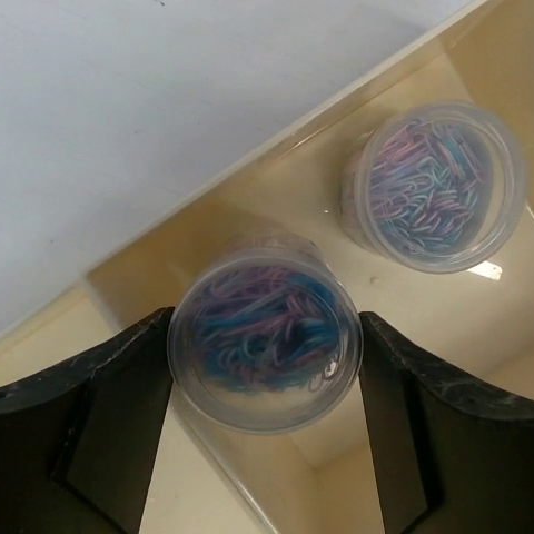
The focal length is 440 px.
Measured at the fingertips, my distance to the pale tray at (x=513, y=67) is twelve centimetres.
